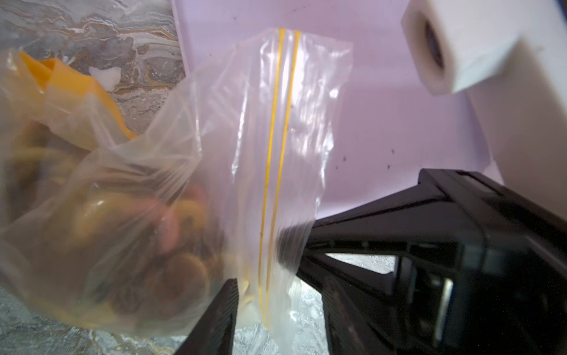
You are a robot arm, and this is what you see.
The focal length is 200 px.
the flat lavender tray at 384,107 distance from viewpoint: 18.8 cm
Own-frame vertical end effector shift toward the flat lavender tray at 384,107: up
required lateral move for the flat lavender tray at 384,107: right
